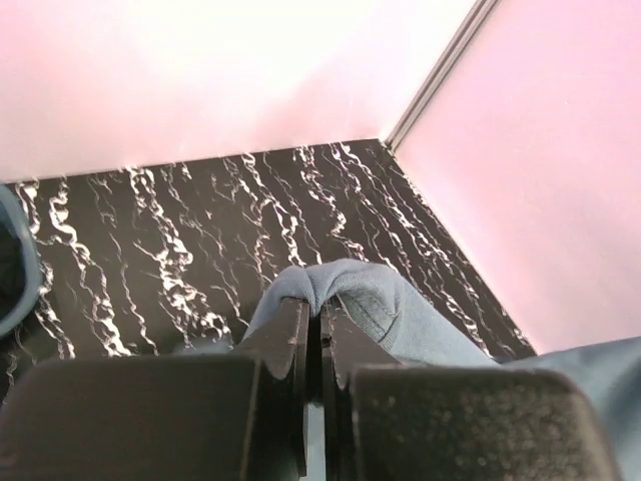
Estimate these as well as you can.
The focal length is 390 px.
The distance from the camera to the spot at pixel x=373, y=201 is 86.6 centimeters.
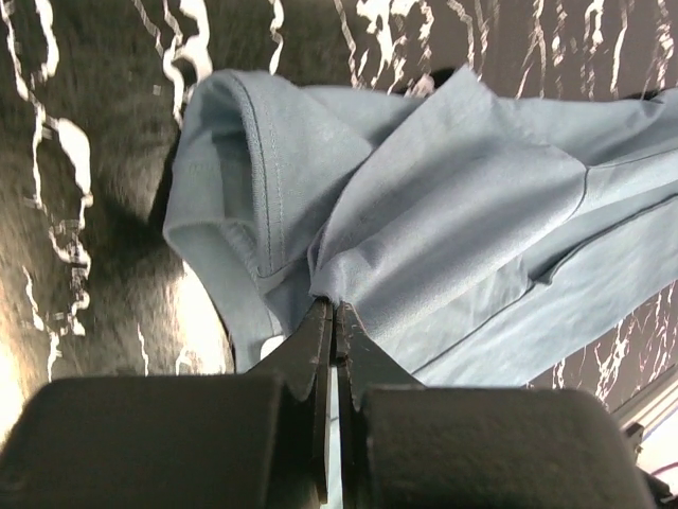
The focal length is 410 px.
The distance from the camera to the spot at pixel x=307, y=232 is 19.1 centimeters.
